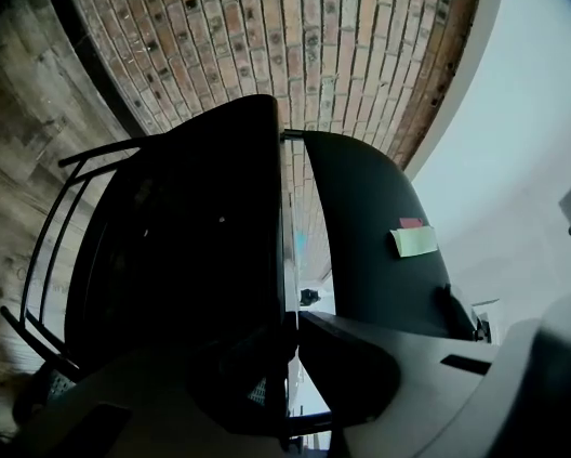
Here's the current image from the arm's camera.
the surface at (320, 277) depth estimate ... 152.2 in
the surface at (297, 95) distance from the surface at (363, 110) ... 11.2 in
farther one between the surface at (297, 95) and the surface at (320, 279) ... The surface at (320, 279)
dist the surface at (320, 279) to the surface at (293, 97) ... 158.8 in
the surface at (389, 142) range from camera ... 27.2 in
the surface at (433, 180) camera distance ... 28.3 in
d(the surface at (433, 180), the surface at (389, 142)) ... 13.7 in
